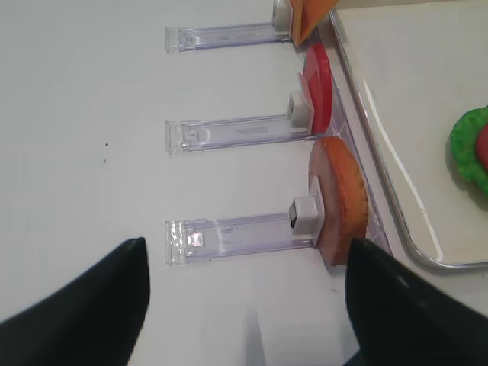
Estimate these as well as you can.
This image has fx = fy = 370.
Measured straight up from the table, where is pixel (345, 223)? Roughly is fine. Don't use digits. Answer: eight centimetres
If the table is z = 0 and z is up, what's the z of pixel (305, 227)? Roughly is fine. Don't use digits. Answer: three centimetres
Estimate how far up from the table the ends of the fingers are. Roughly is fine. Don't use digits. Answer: nineteen centimetres
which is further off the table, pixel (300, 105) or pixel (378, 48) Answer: pixel (300, 105)
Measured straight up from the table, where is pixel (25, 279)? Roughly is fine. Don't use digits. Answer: zero centimetres
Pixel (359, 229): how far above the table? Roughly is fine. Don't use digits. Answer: eight centimetres
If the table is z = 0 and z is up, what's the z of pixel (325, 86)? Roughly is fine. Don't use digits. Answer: seven centimetres
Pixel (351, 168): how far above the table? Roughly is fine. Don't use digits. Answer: ten centimetres
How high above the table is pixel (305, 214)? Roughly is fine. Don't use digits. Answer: four centimetres
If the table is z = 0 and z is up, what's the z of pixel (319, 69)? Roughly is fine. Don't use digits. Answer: eight centimetres
